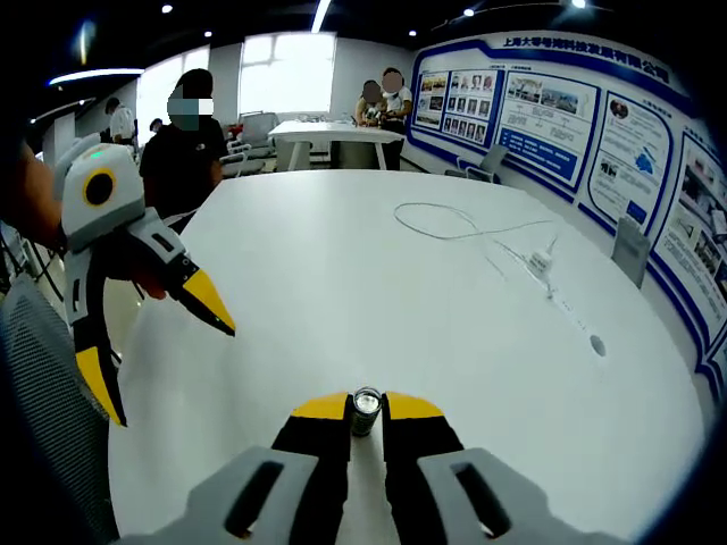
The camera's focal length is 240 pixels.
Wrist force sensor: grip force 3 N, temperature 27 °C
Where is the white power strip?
It is lying on the white table, toward the right side.
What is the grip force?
3 N
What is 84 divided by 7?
84 divided by 7 is 12.
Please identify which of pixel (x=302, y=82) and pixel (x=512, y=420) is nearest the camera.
Pixel (x=512, y=420)
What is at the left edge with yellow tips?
another gripper
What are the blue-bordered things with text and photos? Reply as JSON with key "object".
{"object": "wall display panels"}
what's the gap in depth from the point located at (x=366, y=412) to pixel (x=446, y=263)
Approx. 8.3 inches
